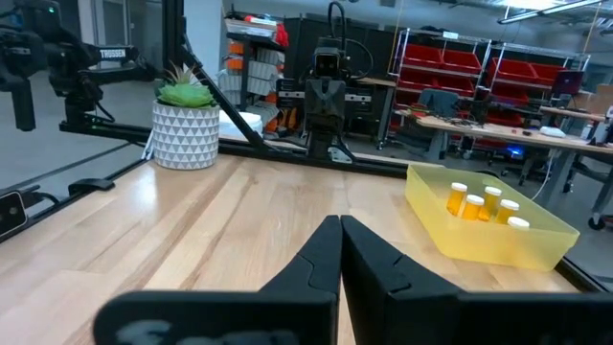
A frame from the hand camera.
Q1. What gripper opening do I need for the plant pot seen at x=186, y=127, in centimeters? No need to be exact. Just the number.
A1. 12

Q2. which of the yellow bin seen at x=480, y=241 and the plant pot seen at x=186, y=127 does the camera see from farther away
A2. plant pot

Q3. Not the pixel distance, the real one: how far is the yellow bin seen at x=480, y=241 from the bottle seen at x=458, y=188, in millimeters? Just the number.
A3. 150

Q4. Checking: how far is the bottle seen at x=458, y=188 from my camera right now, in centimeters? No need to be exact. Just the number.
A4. 56

